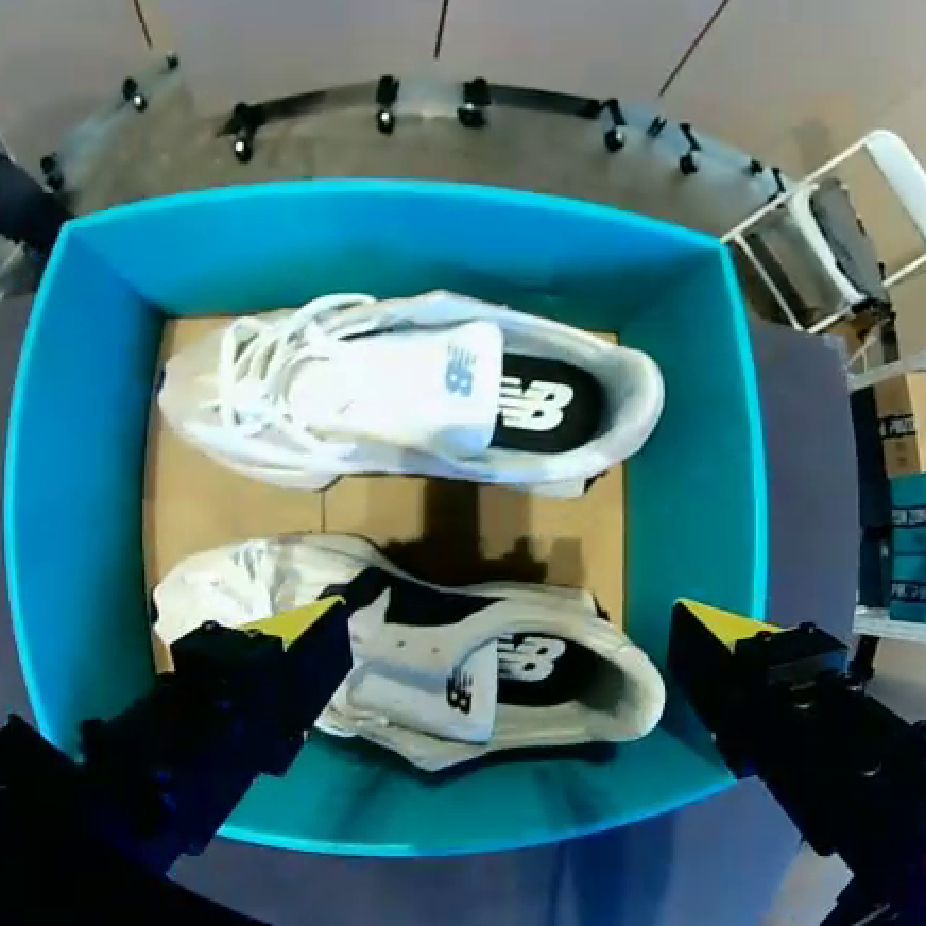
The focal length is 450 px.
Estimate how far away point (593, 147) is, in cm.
135.5
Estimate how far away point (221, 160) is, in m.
1.031
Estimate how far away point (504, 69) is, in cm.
112.4
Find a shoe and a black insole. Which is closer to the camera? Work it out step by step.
Shoe: pixel (442, 383), depth ≈ 18.9 cm
Black insole: pixel (551, 398), depth ≈ 21.9 cm
Compare the depths: 18.9 < 21.9
Closer to the camera: shoe
